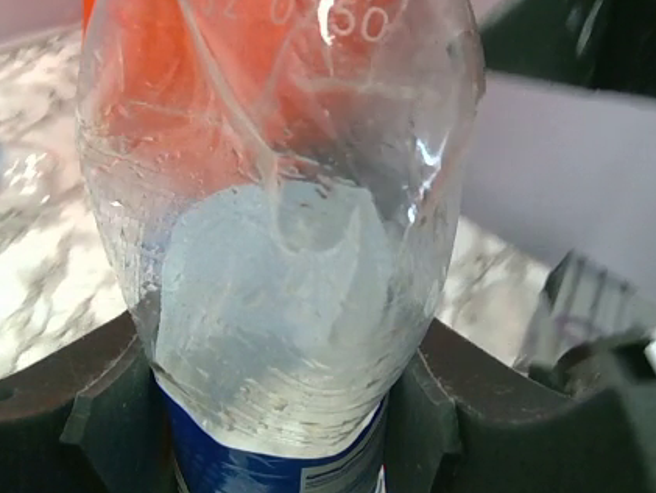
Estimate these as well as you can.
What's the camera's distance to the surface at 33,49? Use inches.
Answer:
30.0in
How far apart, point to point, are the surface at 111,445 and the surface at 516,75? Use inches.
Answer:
8.3in
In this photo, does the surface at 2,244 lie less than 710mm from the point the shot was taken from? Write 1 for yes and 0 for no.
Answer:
1
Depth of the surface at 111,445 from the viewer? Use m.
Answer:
0.082m
